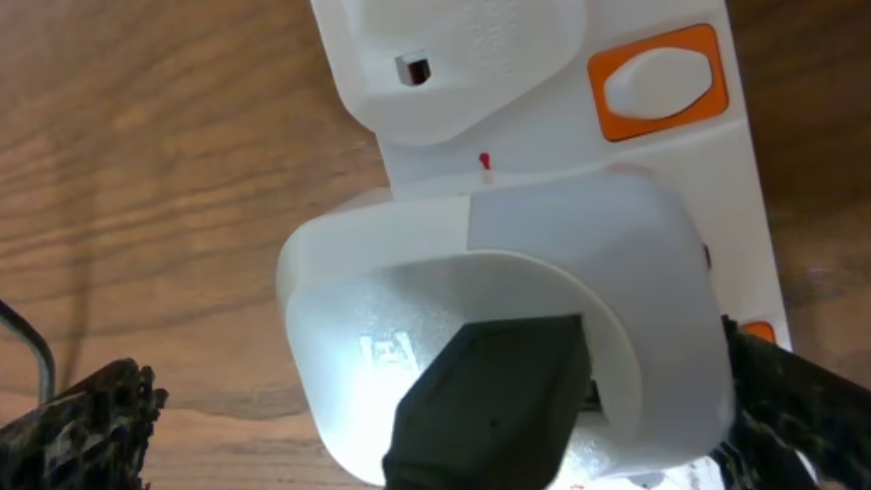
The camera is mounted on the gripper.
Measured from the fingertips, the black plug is 5cm away.
